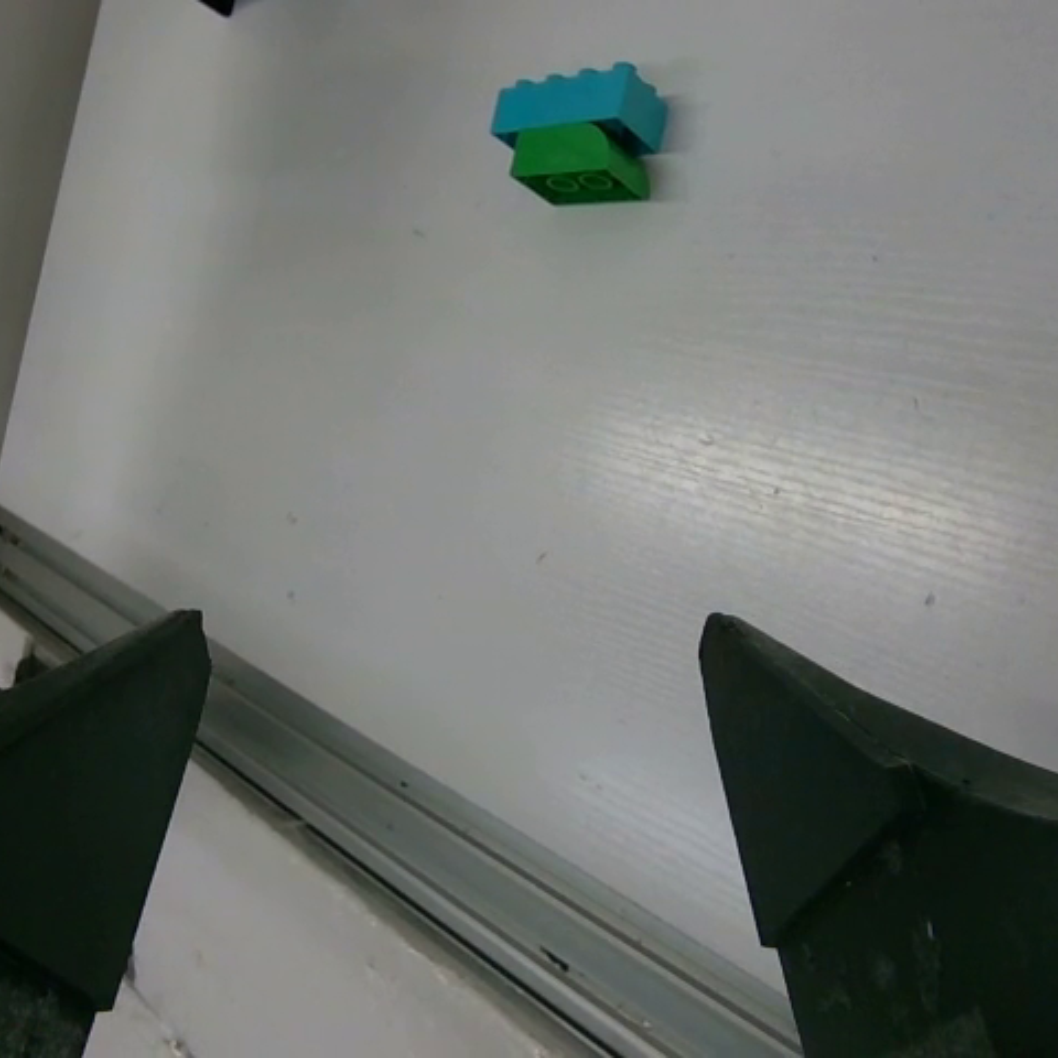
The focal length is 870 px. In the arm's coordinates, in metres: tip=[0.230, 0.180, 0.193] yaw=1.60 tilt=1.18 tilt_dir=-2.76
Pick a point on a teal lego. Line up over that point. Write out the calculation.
Teal lego: at (576, 104)
Where the gripper would land: (818, 655)
Offset right in the image ~ -0.063 m
Offset up in the image ~ 0.208 m
Image right, in the arm's axes = (cos(yaw), sin(yaw)) = (cos(1.60), sin(1.60)) = (-0.029, 1.000)
Image up, in the arm's axes = (-sin(yaw), cos(yaw)) = (-1.000, -0.029)
Move = offset right * image right + offset up * image up = -0.063 * (-0.029, 1.000) + 0.208 * (-1.000, -0.029) = (-0.206, -0.069) m
Target = tip + move = (0.230, 0.180) + (-0.206, -0.069) = (0.024, 0.111) m
Length of the move = sqrt((-0.206)**2 + (-0.069)**2) = 0.217 m
Lined up to begin with (within 0.02 m)? 0.217 >= 0.02, so no
